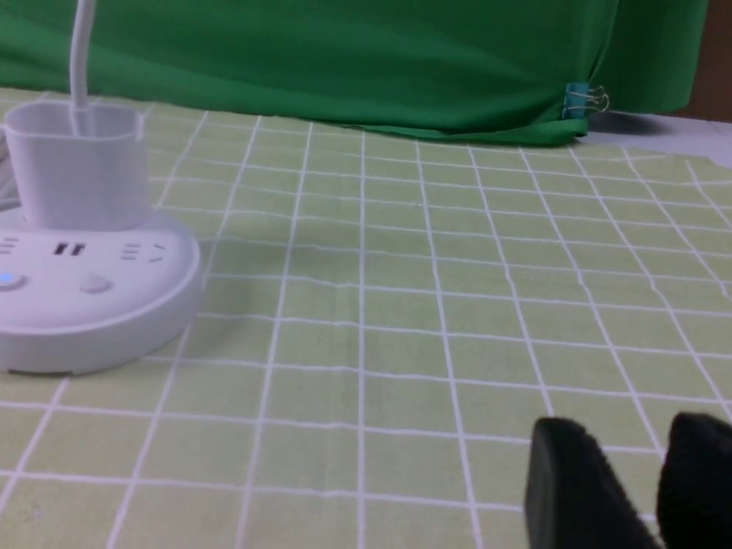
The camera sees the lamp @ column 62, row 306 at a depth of 0.338 m.
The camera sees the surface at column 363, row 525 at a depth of 0.285 m.
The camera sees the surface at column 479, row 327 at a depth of 0.407 m.
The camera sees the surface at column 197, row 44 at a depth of 0.625 m.
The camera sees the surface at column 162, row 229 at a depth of 0.405 m.
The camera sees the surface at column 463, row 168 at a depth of 0.596 m.
